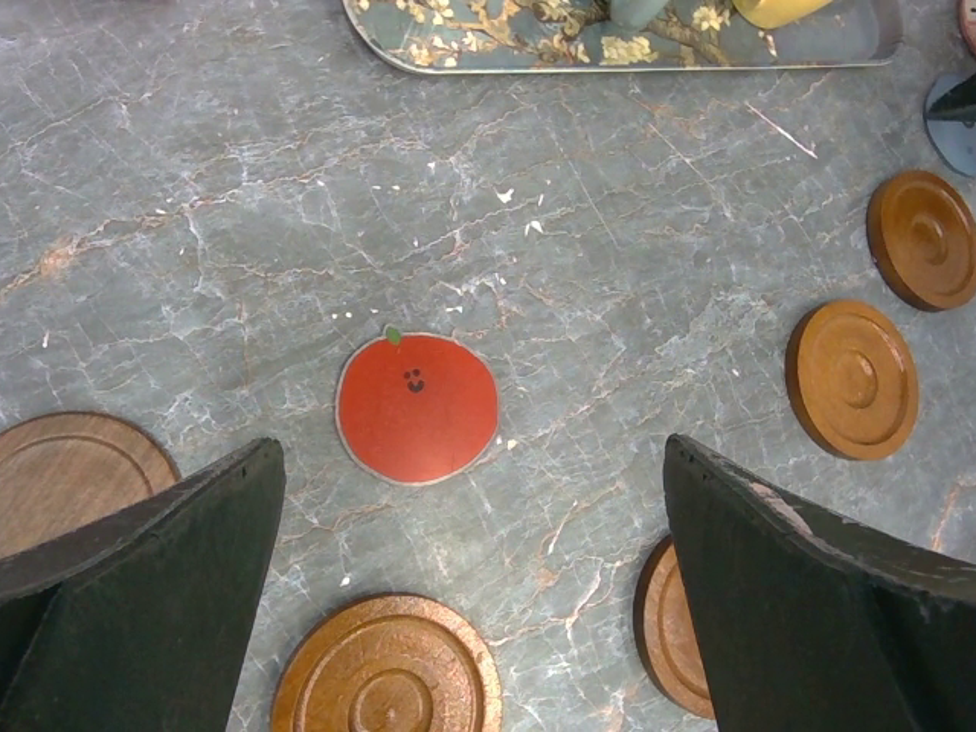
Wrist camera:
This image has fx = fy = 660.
<question>The red coaster seen at (x=417, y=407): how wide?</question>
<answer>9cm.</answer>
<question>Find the distance between the red coaster seen at (x=417, y=407) and the camera.</question>
<answer>34cm.</answer>
